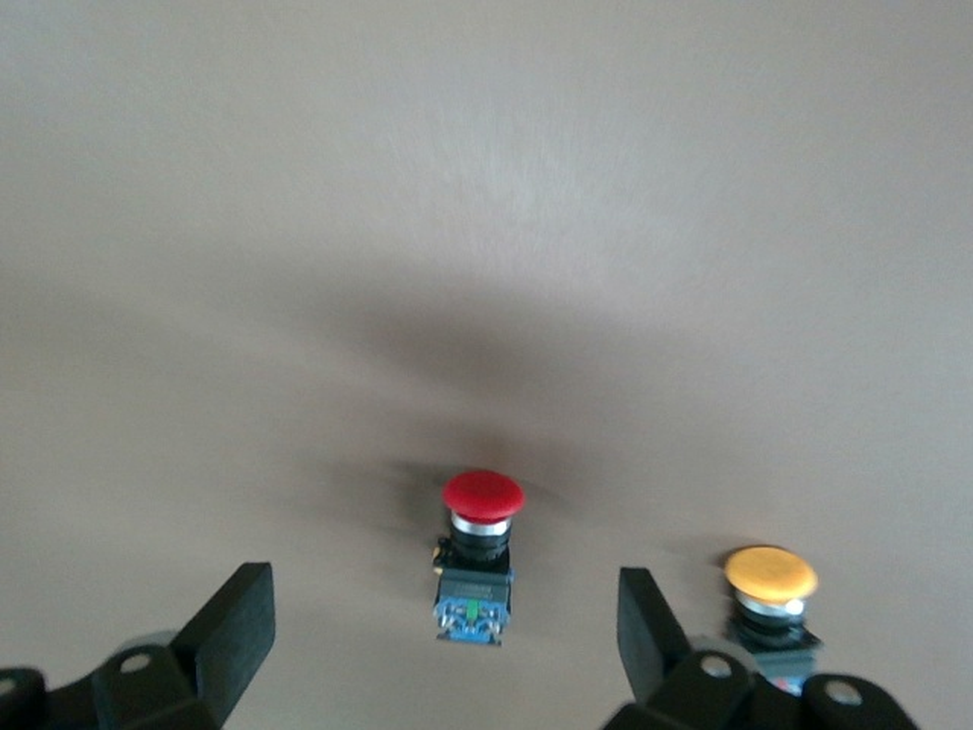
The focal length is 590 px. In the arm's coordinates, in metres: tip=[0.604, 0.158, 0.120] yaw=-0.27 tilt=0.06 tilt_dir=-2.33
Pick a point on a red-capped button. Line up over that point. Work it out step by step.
Red-capped button: pixel (484, 498)
Going straight down, the gripper lands at: (472, 444)
Gap right in the image ≈ 0.006 m
Gap up in the image ≈ -0.020 m
Image right, in the arm's axes = (cos(yaw), sin(yaw)) = (cos(-0.27), sin(-0.27)) = (0.964, -0.267)
Image up, in the arm's axes = (-sin(yaw), cos(yaw)) = (0.267, 0.964)
Move = gap right × image right + gap up × image up = 0.006 × (0.964, -0.267) + (-0.020) × (0.267, 0.964) = (0.000, -0.021) m
Target = tip + move = (0.604, 0.158) + (0.000, -0.021) = (0.604, 0.137) m
Length of the move = √(0.000² + (-0.021)²) = 0.021 m
Lined up before moving (within 0.02 m)? 0.021 ≥ 0.02, so no
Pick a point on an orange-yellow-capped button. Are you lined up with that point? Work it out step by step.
Orange-yellow-capped button: pixel (776, 577)
Going straight down, the gripper lands at: (472, 444)
Gap right in the image ≈ 0.143 m
Gap up in the image ≈ -0.061 m
Image right, in the arm's axes = (cos(yaw), sin(yaw)) = (cos(-0.27), sin(-0.27)) = (0.964, -0.267)
Image up, in the arm's axes = (-sin(yaw), cos(yaw)) = (0.267, 0.964)
Move = gap right × image right + gap up × image up = 0.143 × (0.964, -0.267) + (-0.061) × (0.267, 0.964) = (0.122, -0.097) m
Target = tip + move = (0.604, 0.158) + (0.122, -0.097) = (0.726, 0.061) m
Length of the move = √(0.122² + (-0.097)²) = 0.156 m
Lined up (within 0.02 m)? 0.156 ≥ 0.02, so no
